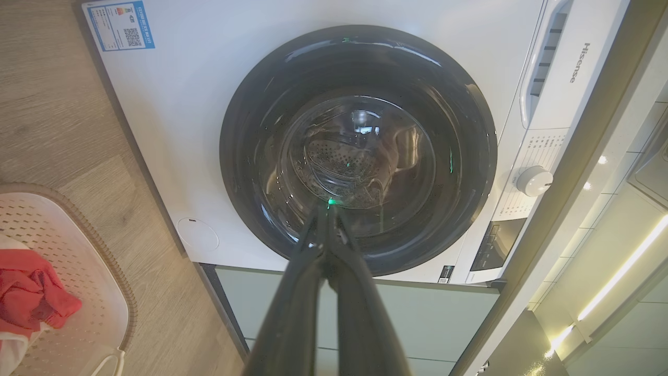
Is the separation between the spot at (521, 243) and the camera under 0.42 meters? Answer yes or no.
no
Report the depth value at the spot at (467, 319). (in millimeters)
720 millimeters
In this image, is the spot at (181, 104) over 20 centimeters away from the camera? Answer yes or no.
yes
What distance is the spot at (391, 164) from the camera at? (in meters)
0.490 meters
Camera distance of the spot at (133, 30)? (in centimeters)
40.3 centimeters
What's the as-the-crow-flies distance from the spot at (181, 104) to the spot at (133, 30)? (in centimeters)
13.2 centimeters
